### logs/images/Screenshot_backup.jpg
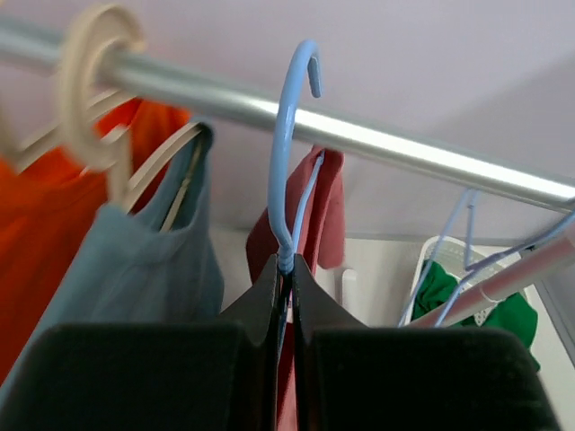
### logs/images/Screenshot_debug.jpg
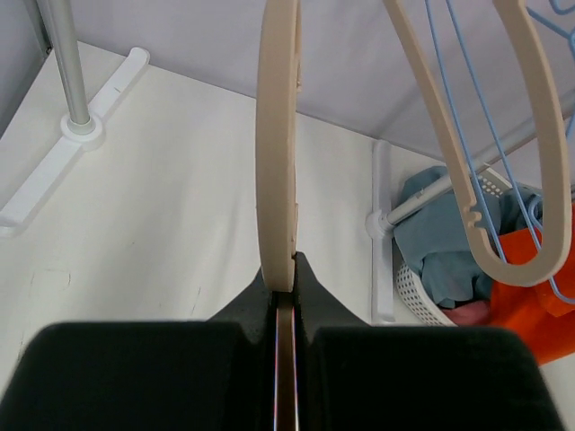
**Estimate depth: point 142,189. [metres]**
0.537

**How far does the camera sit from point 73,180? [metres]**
0.507

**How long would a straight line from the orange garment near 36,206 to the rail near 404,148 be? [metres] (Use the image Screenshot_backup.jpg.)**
0.255

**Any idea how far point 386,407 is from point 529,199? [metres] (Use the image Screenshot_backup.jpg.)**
0.204

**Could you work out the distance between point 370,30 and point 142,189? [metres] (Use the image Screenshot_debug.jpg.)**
0.430

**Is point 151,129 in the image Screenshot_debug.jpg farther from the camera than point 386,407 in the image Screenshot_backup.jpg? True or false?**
true

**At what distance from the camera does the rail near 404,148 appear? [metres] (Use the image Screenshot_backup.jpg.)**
0.175

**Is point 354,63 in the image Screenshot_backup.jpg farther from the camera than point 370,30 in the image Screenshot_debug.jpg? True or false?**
false

